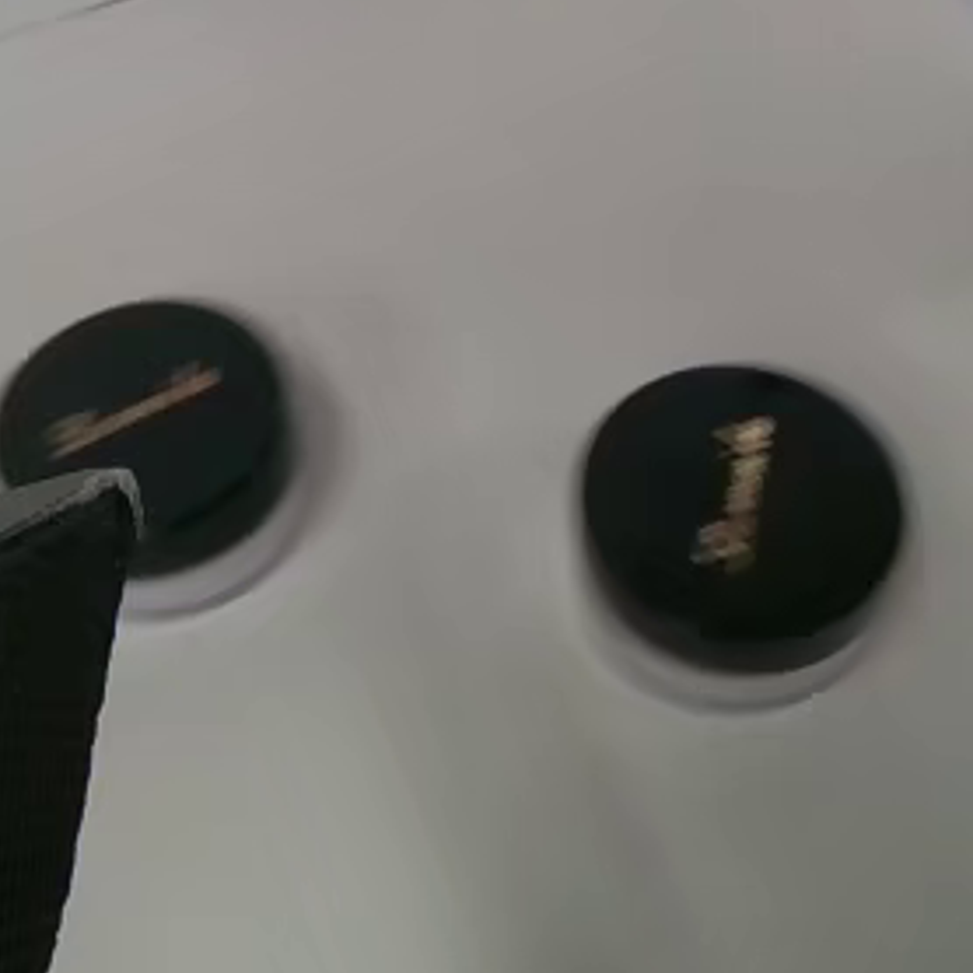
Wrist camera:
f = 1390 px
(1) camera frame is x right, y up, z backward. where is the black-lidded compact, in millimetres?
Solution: 42, -14, -218
